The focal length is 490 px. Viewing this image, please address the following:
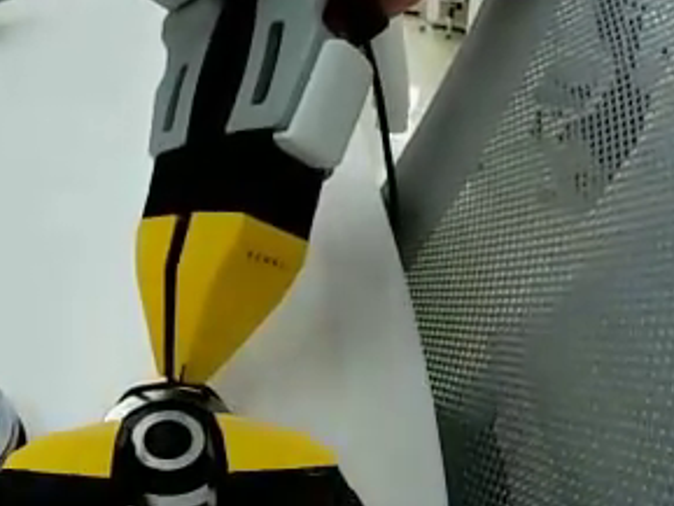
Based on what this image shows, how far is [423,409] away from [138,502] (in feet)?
0.317

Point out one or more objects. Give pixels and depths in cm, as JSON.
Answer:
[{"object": "held wheel", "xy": [171, 455], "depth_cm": 12.3}]

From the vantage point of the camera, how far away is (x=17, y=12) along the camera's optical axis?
799 millimetres

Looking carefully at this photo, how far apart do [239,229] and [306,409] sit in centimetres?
7.1

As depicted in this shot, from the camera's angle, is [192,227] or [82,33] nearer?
[192,227]

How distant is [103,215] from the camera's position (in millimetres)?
231

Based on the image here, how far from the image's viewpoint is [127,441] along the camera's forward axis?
0.384 ft

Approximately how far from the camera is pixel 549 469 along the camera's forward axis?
5.72 inches

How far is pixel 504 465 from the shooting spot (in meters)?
0.159

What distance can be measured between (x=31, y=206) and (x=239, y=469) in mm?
214

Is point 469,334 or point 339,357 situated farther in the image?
point 469,334

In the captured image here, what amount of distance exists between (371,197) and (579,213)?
12.6 centimetres

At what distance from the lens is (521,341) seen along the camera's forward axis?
18.1 centimetres

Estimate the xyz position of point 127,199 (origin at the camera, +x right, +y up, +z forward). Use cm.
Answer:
(-11.2, 2.8, 24.7)

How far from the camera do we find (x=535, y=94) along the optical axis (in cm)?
21.0

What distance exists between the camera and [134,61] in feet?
1.534

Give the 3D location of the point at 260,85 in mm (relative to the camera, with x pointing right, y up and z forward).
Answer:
(-19, 44, 124)

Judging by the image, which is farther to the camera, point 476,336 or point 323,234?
point 323,234
